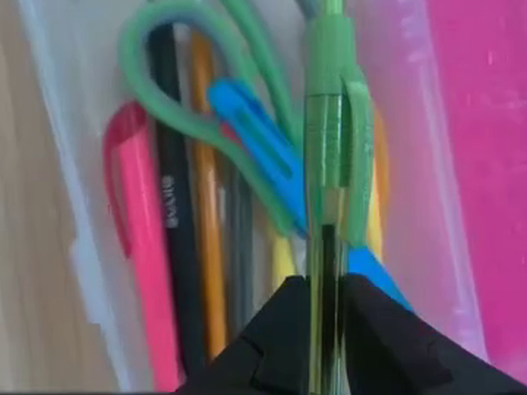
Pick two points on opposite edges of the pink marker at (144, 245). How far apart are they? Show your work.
Actual size ≈ 1.5 cm
Opposite edges: (122, 249), (166, 243)
Size in the image = √((166 − 122)² + (249 − 243)²) = 44 px
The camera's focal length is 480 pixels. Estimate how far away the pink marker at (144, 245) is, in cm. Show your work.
Depth = focal length × actual size / size in the image = 480 × 1.5 / 44 = 16.4 cm
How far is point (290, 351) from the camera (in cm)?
7.0
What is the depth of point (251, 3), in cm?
15.7
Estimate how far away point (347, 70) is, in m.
0.095
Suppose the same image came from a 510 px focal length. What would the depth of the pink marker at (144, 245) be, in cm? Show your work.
Depth = focal length × actual size / size in the image = 510 × 1.5 / 44 = 17.4 cm
